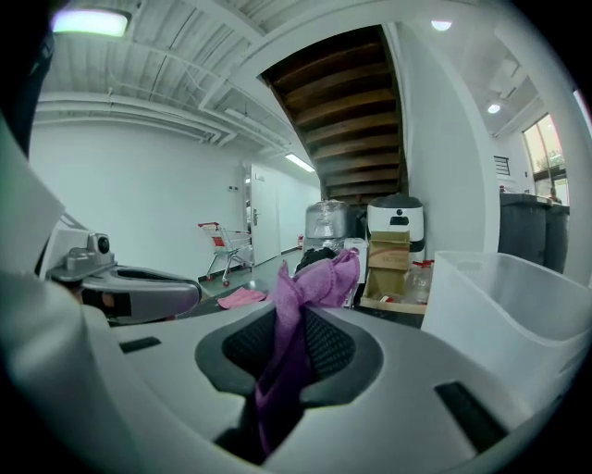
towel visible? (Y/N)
Y.
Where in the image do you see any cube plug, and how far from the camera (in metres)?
Not in the image.
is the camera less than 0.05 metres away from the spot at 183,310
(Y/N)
N.
